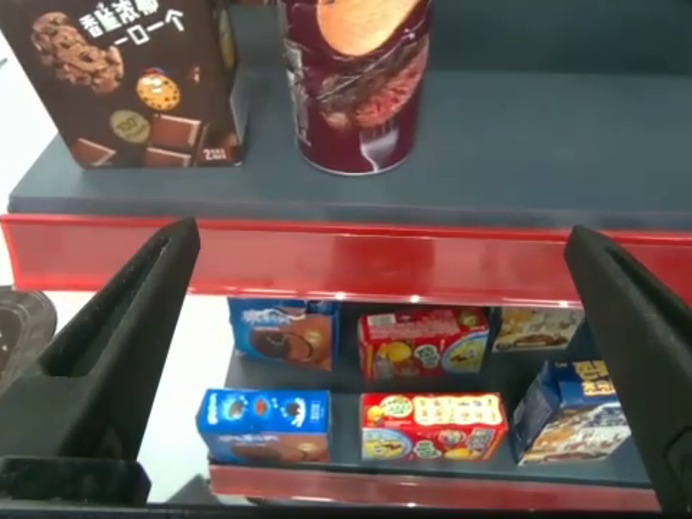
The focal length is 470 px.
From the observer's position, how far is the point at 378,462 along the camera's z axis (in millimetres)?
540

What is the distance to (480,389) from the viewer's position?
592 millimetres

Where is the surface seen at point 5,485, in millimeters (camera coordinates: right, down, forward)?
(-44, 29, 60)

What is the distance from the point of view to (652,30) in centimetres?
35.8

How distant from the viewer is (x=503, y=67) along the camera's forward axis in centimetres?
32.2

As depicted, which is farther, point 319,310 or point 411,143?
point 319,310

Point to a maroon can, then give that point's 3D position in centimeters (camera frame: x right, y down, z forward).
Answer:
[359,87], at (0.6, -7.5, 20.6)

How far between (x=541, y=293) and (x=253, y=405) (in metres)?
0.36

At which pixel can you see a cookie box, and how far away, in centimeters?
[120,80], 20.9 centimeters

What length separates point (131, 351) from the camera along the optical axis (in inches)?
3.47

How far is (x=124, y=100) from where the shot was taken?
0.22 m

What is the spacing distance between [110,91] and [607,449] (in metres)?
0.58

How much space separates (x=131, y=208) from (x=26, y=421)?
0.594 feet

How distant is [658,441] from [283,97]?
260 millimetres

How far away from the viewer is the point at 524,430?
1.680 feet

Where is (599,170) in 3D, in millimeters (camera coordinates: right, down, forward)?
(137, -48, 256)

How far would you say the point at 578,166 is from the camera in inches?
10.19

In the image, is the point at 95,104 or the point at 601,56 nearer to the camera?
the point at 95,104

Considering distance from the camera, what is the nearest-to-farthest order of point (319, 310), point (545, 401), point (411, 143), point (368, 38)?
point (368, 38), point (411, 143), point (545, 401), point (319, 310)
